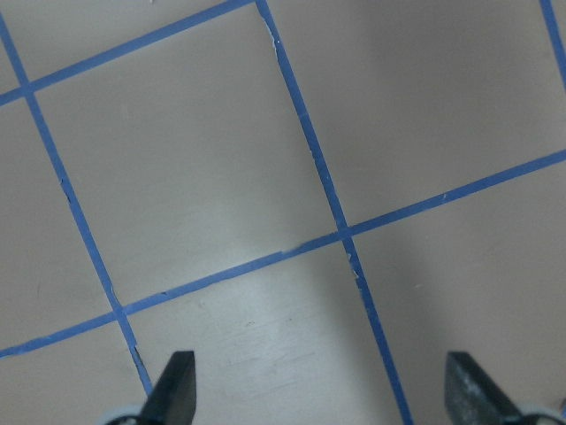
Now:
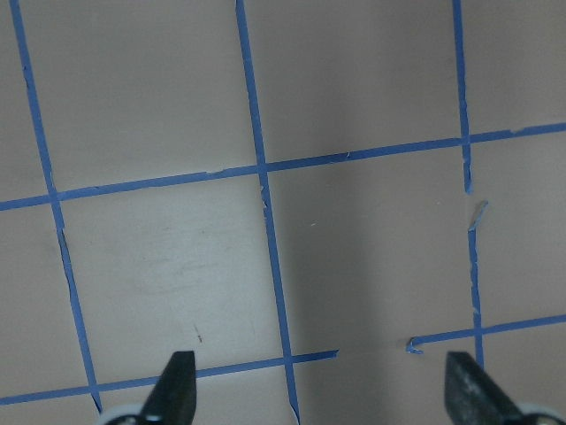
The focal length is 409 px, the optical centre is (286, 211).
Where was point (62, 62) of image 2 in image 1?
[100, 164]
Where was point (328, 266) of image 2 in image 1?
[445, 332]
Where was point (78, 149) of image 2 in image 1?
[135, 255]
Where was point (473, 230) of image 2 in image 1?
out of view
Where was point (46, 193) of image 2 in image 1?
[110, 310]
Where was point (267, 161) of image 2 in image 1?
[349, 224]
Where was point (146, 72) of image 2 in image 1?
[193, 154]
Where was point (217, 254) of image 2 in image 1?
[312, 342]
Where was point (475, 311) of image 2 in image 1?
out of view
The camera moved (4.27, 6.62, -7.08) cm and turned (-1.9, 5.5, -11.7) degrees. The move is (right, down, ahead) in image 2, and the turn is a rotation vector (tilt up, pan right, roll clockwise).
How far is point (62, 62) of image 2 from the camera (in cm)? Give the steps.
In image 1: (100, 164)
Lens distortion: small
Corrected for the turn = (100, 164) rotated by (1.9, -5.5, 11.7) degrees = (65, 105)
Disparity in y = 105 − 62 = 43 px
Pixels from centre = 105 − 211 = -106 px
Depth = (focal length × move down − pixels from centre × move ahead) ÷ disparity = (409 × 6.62 − (-106) × (-7.08)) ÷ 43 = (2707.58 − 750.48) ÷ 43 = 1957.1 ÷ 43 = 45.5 cm
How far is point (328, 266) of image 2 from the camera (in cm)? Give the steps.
In image 1: (445, 332)
Lens distortion: small
Corrected for the turn = (445, 332) rotated by (1.9, -5.5, 11.7) degrees = (375, 339)
Disparity in y = 339 − 266 = 73 px
Pixels from centre = 339 − 211 = 128 px
Depth = (focal length × move down − pixels from centre × move ahead) ÷ disparity = (409 × 6.62 − 128 × (-7.08)) ÷ 73 = (2707.58 − (-906.24)) ÷ 73 = 3613.82 ÷ 73 = 49.5 cm
